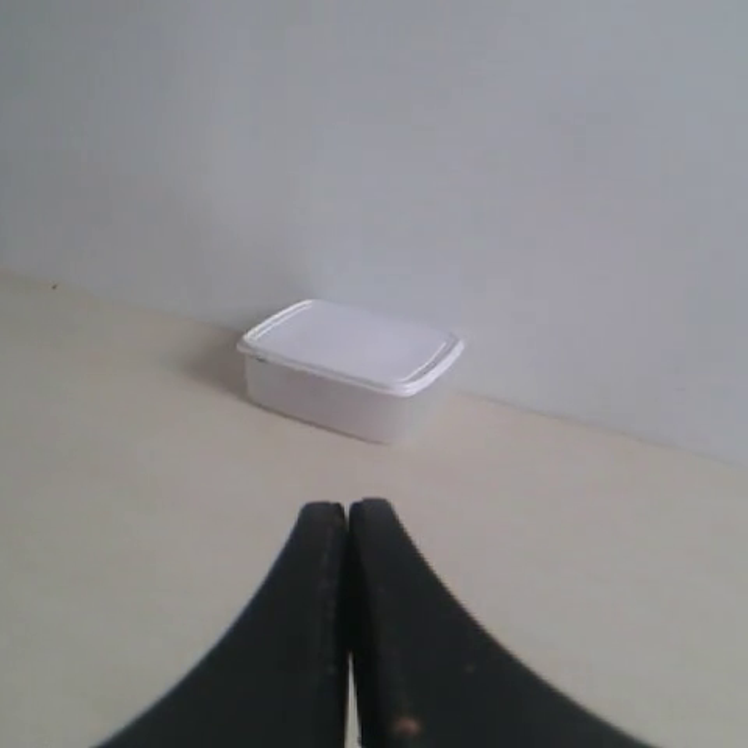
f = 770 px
The longest side of the white container is approximately 186 mm.
The camera is separated from the white container by 656 mm.
